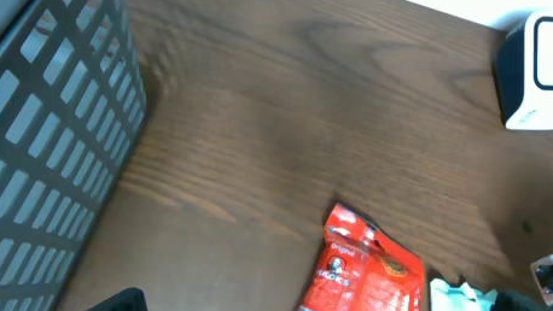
**The grey basket @ 10,162 — depth, in inches?**
About 8.3in

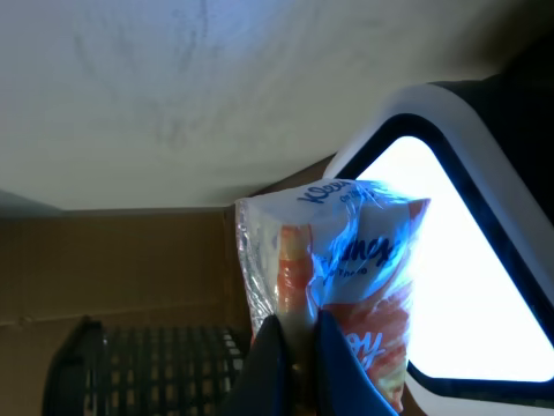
**The spot at pixel 489,206 — depth, in inches?**
About 3.8in

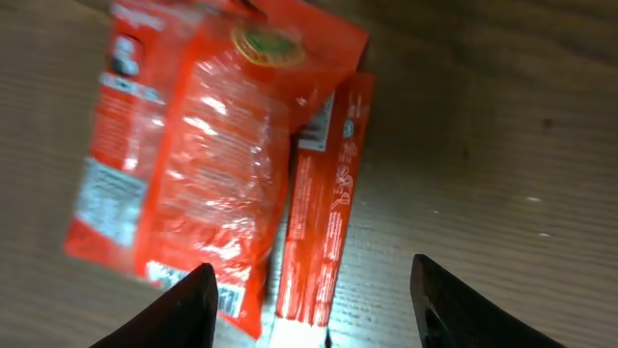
**The red snack packet @ 193,146 — depth, in inches?**
About 4.9in

